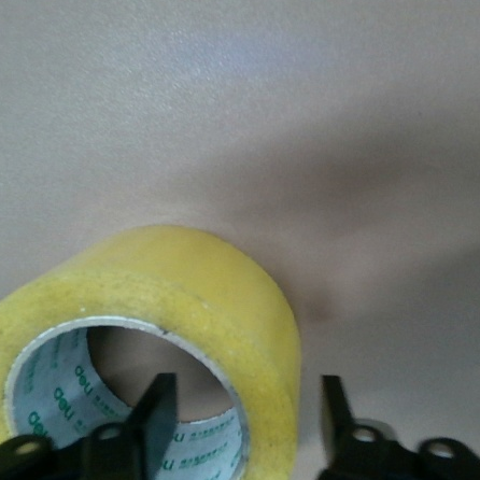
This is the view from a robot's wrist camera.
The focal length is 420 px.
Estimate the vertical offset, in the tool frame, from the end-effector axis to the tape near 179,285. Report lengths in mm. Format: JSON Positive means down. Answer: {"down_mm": -53}
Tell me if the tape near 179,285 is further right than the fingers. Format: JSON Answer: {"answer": false}
